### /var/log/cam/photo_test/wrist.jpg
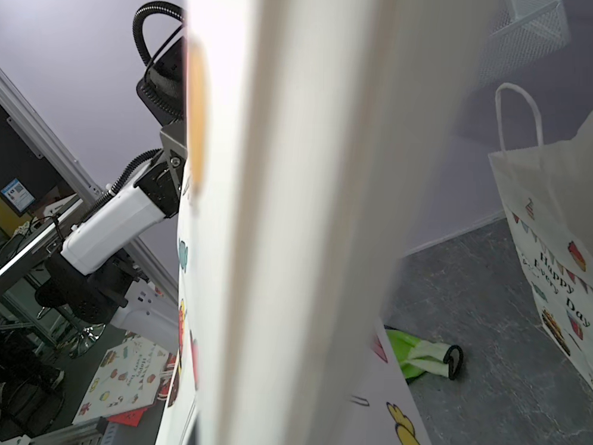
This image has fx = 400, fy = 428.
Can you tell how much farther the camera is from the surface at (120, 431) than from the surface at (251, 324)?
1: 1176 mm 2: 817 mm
2
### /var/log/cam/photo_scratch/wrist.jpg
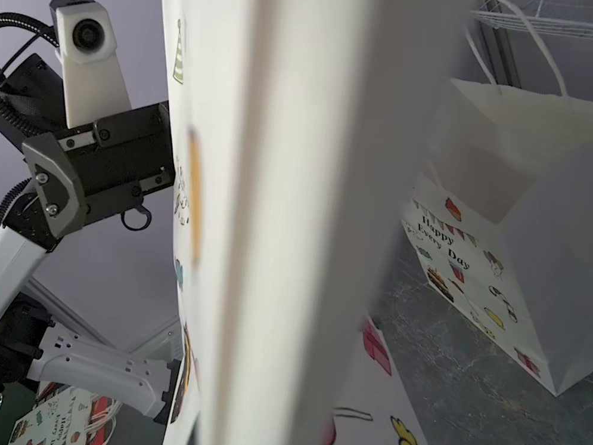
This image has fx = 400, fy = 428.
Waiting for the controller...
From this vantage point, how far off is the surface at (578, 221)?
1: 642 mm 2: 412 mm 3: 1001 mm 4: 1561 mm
2
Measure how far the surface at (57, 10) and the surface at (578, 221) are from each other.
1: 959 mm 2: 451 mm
2
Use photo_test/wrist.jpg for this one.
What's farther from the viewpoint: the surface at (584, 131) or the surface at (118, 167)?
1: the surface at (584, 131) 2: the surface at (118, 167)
2
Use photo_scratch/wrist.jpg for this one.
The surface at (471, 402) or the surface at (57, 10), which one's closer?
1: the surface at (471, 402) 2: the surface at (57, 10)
2
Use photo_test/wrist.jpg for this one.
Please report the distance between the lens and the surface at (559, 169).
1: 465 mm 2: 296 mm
1
